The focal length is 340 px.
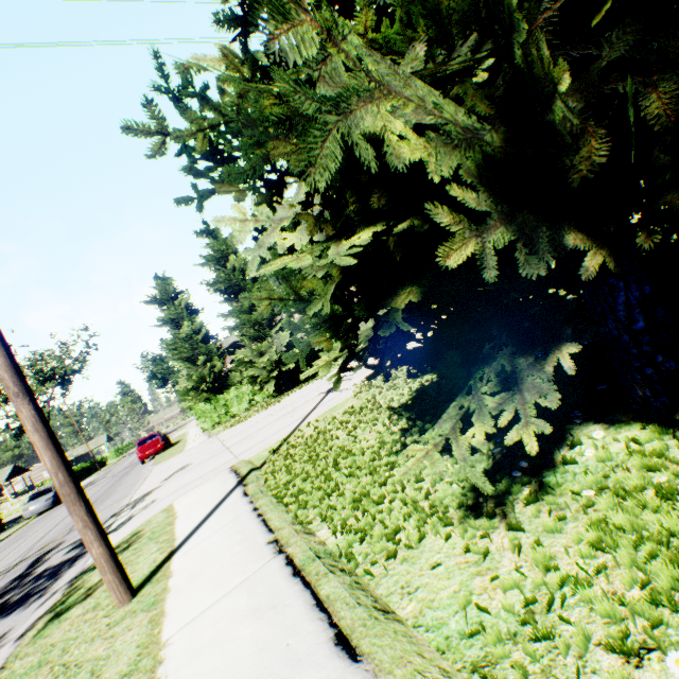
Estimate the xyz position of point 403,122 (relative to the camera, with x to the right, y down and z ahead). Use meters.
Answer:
(0.29, -0.98, 1.53)

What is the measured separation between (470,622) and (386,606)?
57 cm

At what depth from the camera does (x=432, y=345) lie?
8.30ft

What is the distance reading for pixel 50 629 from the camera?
4211 millimetres

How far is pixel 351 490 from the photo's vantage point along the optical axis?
4.09 meters

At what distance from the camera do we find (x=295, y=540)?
3.39 metres

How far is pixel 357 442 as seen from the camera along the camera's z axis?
562 cm

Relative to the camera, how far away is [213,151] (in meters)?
2.39

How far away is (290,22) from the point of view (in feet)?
2.84

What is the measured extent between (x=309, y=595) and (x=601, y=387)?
3.30 m

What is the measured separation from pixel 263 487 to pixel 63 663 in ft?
9.33

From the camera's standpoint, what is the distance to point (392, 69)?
1195mm

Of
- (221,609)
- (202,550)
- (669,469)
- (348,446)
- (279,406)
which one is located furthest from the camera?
(279,406)

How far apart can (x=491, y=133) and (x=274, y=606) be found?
3.39 meters

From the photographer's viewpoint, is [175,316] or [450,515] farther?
[175,316]

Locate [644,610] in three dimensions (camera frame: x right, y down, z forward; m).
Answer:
(1.33, 1.18, 1.48)

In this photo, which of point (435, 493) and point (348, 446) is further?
point (348, 446)

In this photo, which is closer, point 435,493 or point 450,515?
point 450,515

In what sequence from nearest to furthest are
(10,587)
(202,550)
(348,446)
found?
(202,550)
(348,446)
(10,587)

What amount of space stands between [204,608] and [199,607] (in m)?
0.08

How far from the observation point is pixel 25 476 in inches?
2798

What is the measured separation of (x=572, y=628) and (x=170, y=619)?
3.32m

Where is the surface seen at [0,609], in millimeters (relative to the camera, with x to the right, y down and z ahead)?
(-6408, 5104, 6418)
